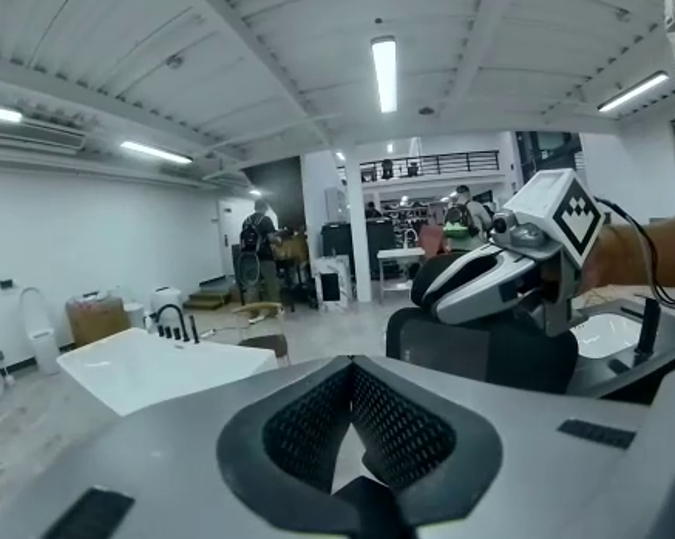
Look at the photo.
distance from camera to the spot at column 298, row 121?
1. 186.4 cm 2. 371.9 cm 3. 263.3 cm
3
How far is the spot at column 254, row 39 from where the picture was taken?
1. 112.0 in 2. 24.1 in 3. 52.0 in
3
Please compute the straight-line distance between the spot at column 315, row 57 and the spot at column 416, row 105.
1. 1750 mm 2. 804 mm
1
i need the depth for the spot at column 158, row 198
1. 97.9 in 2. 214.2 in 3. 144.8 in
3
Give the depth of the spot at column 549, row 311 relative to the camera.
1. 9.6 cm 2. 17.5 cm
2
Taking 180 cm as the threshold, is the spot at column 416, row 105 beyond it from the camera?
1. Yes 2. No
1
